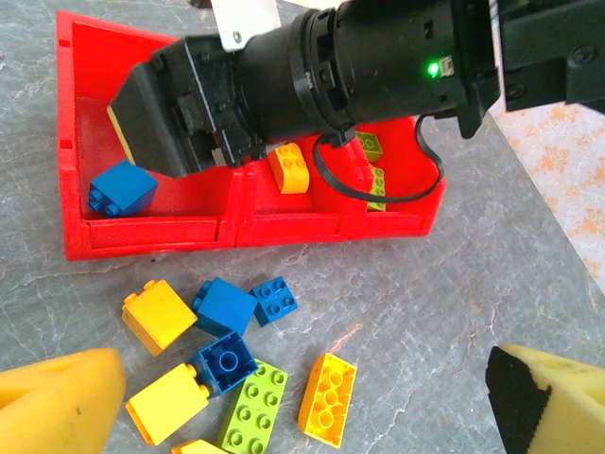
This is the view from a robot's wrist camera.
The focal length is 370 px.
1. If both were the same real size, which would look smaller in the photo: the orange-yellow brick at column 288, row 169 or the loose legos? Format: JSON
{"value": "the orange-yellow brick"}
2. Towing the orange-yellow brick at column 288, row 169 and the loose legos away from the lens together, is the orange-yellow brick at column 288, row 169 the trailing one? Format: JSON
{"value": "no"}
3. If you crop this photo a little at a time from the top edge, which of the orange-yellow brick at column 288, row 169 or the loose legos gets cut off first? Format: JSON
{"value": "the orange-yellow brick"}
